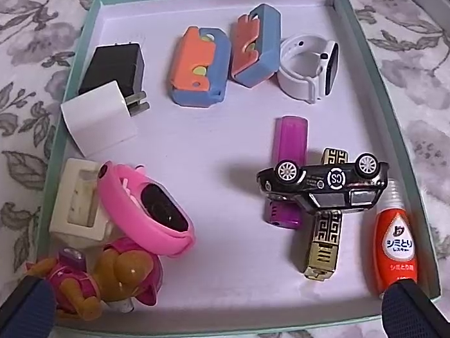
- In the camera view, does sliding the red bottle at <395, 244> away from the white charger at <100, 118> mean moving it left or right?
= right
- If this photo were flipped vertically, top to bottom, would the purple lighter be on the left or right side of the red bottle at <395, 244>?
= left
- Would it be a mistake to describe the black toy car as being to the left of the black charger at <110, 67> in this photo?
= yes
- Pick the item nearer the photo's right edge: the black toy car or the white power strip?
= the white power strip
- Which way, right or left, should the view swing so the shot moves off the white charger at <100, 118> and onto the white power strip?
= right
- To shift a zoomed-in viewing window from the purple lighter over to the black charger at <110, 67>, would the window move right or left?
= left
